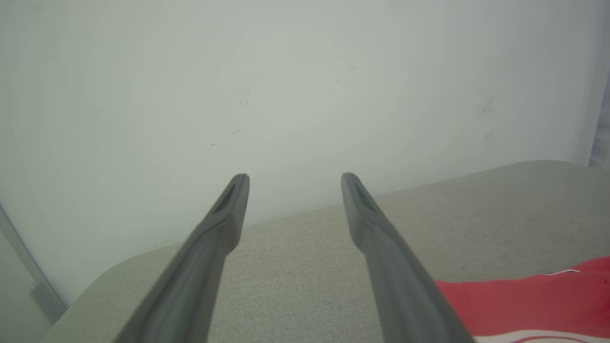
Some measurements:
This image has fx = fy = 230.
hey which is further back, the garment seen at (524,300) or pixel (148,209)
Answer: pixel (148,209)
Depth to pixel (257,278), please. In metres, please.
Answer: 0.343
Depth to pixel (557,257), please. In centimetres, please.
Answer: 28.1
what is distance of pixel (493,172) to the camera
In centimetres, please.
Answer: 54.5
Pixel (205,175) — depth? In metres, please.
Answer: 0.645
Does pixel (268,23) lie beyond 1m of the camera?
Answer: no
